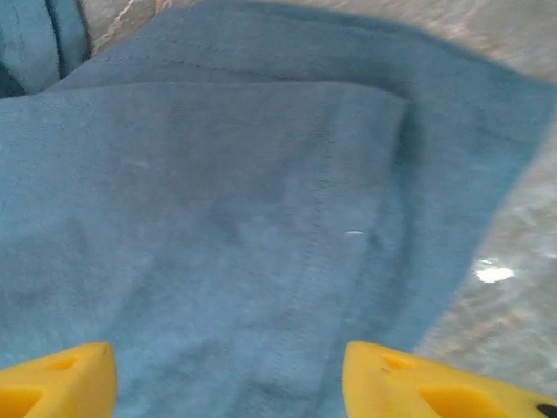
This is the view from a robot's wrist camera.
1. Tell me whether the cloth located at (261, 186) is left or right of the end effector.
right
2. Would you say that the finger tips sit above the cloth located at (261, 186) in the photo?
no
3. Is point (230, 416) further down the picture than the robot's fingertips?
yes
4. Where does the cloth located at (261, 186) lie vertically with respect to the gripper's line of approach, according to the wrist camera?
up by 1.5 cm
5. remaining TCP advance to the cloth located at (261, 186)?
6.7 cm
